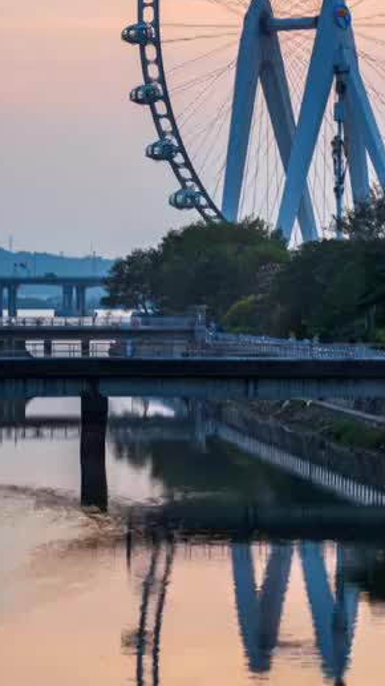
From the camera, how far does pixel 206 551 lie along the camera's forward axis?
61.9m

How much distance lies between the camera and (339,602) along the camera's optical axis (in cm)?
5334

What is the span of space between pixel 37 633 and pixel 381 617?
25.9 feet

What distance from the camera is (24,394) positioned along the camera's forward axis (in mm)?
78453

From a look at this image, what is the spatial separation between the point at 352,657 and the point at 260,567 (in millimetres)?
13139

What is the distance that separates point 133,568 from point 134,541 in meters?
5.35

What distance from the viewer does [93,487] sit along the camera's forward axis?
7792cm

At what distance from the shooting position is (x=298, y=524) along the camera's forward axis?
67.9 m

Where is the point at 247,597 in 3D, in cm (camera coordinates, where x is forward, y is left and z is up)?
(5417, -127, -585)

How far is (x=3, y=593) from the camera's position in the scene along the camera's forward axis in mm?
52546

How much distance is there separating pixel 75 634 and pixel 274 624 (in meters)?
4.64

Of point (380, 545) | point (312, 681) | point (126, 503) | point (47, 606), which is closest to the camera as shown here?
point (312, 681)

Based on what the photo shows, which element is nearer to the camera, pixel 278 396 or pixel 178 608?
pixel 178 608

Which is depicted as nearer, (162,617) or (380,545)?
(162,617)

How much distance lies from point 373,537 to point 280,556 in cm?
421

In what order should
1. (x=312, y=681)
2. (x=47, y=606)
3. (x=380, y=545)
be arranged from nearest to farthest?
(x=312, y=681) → (x=47, y=606) → (x=380, y=545)

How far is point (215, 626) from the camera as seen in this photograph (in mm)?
49694

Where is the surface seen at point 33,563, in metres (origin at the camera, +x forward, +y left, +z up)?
(58.54, 3.93, -5.45)

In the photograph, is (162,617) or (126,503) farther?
(126,503)

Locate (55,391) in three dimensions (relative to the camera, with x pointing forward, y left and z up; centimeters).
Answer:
(7954, 464, -163)

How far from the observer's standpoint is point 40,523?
2681 inches

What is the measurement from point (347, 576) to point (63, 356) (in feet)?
75.2

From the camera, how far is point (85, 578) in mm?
55989
